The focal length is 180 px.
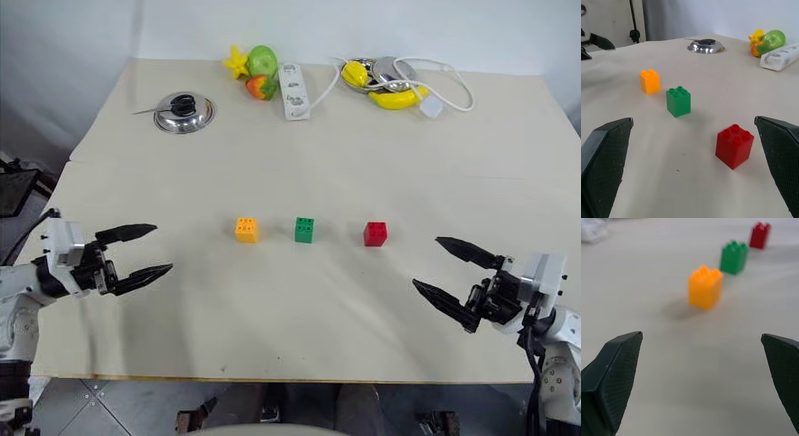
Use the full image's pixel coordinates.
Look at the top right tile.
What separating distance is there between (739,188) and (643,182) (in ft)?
0.356

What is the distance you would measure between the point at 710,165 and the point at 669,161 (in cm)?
5.1

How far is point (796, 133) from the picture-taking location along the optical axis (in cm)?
7.3

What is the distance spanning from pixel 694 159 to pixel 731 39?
0.712 m

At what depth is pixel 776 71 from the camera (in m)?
0.492

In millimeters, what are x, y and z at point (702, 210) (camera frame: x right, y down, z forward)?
(12, 100, 176)

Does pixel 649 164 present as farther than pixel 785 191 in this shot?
Yes

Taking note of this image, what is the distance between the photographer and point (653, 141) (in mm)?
260

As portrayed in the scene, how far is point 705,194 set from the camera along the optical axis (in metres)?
0.192

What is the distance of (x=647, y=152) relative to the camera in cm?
24.2

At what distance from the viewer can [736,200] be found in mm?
185

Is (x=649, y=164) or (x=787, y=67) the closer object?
(x=649, y=164)

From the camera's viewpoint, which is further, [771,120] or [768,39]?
[768,39]

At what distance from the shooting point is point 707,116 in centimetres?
31.4

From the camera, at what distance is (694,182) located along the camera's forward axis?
0.669 feet

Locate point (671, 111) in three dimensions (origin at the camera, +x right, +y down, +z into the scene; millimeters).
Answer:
(-33, 5, 317)

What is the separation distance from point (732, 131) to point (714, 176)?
0.059 meters

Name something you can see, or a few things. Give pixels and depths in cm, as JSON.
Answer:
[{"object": "red cube", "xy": [734, 146], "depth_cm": 20.6}]
